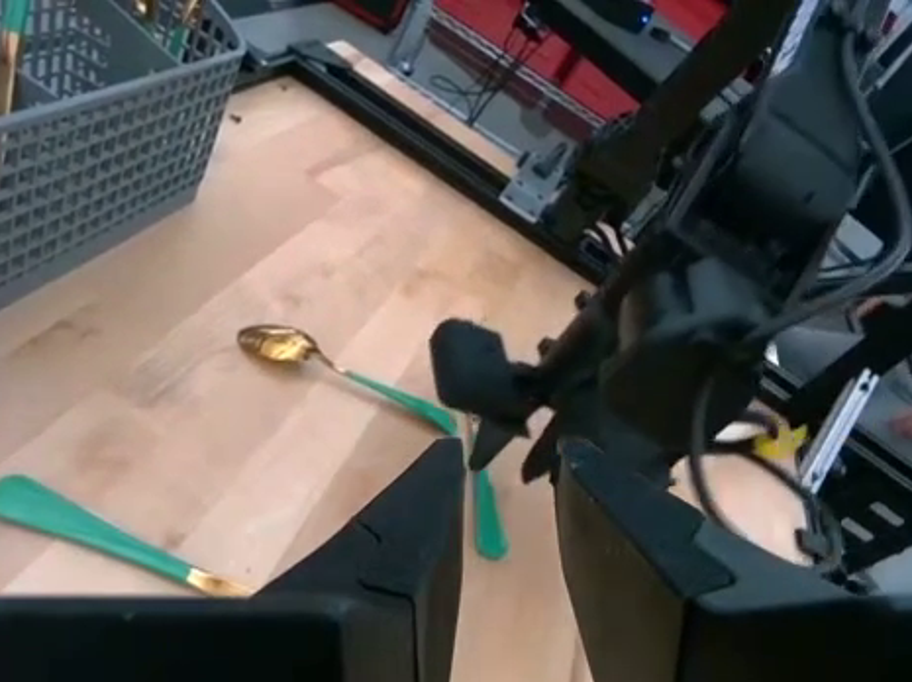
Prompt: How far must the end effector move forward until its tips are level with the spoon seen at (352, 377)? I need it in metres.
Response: 0.326 metres

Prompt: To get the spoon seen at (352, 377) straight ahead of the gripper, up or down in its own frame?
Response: down

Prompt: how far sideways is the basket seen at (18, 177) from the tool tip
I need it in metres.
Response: 0.224 metres to the left

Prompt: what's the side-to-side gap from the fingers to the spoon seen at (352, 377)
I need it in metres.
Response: 0.084 metres to the left

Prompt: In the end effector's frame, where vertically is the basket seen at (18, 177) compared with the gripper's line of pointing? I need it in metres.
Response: 0.034 metres up

